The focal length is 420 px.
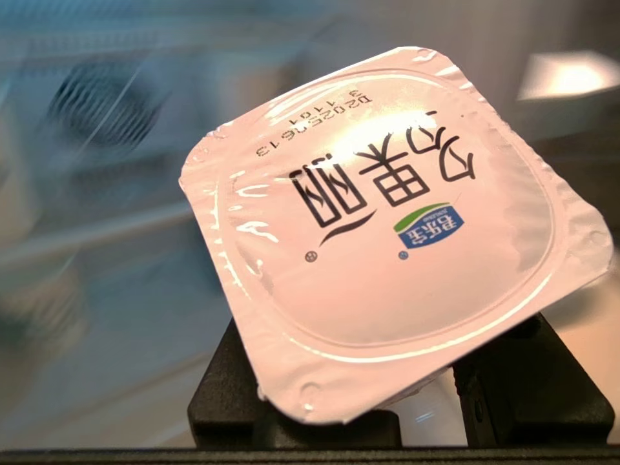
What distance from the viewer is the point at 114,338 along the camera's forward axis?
0.405 meters

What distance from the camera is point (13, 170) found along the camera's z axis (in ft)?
0.947

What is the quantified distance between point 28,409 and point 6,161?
0.198m

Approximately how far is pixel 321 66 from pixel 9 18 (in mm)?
221

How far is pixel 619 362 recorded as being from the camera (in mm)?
456

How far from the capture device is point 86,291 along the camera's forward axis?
0.426 meters

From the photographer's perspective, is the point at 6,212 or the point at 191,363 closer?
the point at 6,212

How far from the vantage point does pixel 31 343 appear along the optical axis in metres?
0.386

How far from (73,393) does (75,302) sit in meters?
0.080

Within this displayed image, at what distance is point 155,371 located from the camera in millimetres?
378

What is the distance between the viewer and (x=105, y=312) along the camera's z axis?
16.79 inches

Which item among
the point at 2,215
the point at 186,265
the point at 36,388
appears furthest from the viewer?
the point at 186,265

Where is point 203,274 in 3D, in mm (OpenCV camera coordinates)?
(-116, 46, 474)

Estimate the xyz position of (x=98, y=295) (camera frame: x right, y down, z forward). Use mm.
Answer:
(-213, 64, 442)

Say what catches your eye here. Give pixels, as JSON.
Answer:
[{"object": "cup", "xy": [389, 227]}]

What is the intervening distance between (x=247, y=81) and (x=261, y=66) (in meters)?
0.016

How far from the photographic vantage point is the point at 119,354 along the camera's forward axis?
39.1cm

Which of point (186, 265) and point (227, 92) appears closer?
point (227, 92)
